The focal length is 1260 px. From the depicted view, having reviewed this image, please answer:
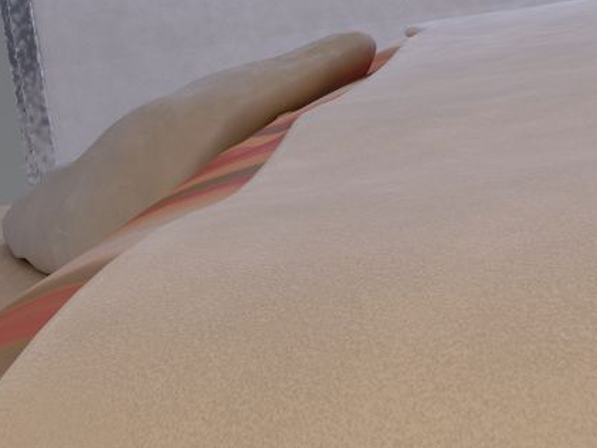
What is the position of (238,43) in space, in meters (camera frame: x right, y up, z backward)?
(-0.16, 0.49, -3.37)

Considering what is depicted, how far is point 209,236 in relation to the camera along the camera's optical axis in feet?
1.55

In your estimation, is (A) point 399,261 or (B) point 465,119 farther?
(B) point 465,119

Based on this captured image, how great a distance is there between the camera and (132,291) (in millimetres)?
422

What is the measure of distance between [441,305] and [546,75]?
1.69 feet

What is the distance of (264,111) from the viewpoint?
1397mm

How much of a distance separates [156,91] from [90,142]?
0.25 meters

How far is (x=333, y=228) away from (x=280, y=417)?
12cm

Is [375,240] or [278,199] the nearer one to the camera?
[375,240]

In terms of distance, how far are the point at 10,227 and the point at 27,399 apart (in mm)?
1289

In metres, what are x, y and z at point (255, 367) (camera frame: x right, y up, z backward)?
(-0.01, -0.04, -0.36)

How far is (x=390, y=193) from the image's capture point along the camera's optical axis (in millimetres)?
503

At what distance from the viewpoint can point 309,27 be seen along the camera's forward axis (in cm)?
333

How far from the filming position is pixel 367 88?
1014 mm

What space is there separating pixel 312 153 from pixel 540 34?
0.69 meters

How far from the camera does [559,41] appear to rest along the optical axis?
1197 millimetres

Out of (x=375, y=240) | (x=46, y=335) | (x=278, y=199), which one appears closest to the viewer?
(x=46, y=335)

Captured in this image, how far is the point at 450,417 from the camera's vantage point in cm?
34

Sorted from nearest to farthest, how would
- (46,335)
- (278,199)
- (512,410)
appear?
(512,410), (46,335), (278,199)

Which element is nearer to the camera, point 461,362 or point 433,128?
point 461,362

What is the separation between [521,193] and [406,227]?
51 millimetres

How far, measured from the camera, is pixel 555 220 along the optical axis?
42cm

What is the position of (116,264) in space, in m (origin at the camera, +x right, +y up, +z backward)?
(-0.07, -0.01, -0.45)
